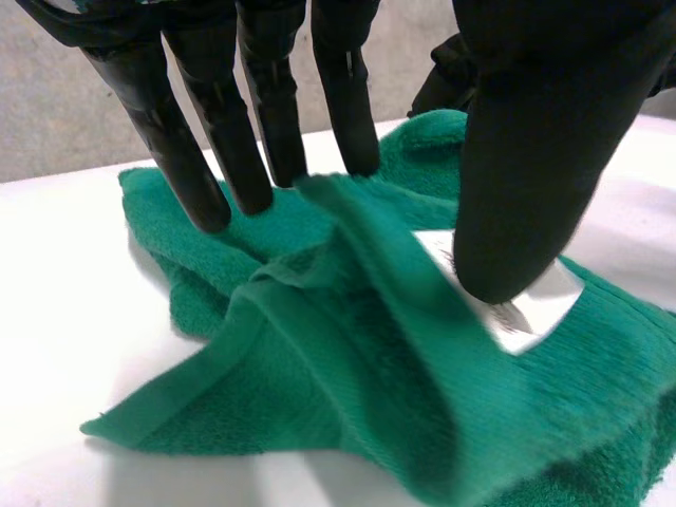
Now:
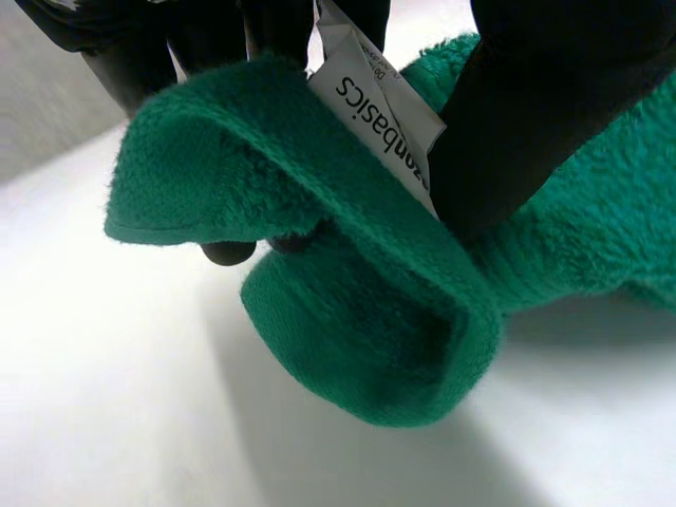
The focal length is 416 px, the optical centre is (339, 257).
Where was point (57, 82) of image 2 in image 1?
[49, 117]
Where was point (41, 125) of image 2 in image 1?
[19, 147]
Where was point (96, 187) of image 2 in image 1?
[50, 218]
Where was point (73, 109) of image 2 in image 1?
[55, 142]
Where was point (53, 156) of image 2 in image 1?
[18, 177]
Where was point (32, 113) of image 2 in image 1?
[14, 136]
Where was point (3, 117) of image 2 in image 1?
out of view
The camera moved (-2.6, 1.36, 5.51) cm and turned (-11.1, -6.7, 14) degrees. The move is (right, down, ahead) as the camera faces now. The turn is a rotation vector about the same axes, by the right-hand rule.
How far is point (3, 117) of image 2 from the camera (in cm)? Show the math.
Match in image 1: out of view, so can't triangulate
Depth ≈ 52.4 cm
